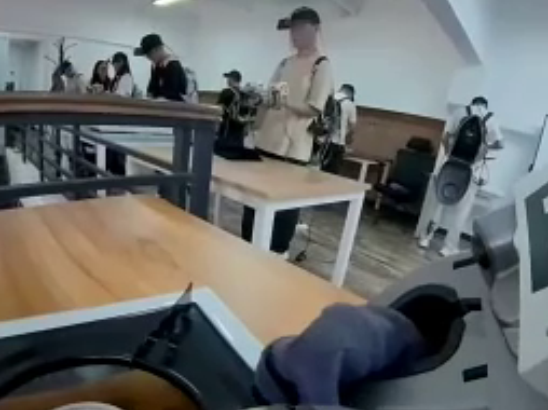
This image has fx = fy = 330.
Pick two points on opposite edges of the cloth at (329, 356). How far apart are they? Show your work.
Real span ≈ 9.3 cm
Endpoints: (256, 391), (409, 319)
Apparent span = √((409 - 256)² + (391 - 319)²) = 169 px
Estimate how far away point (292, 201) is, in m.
1.19
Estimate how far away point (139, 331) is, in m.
0.21
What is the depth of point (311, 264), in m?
2.55
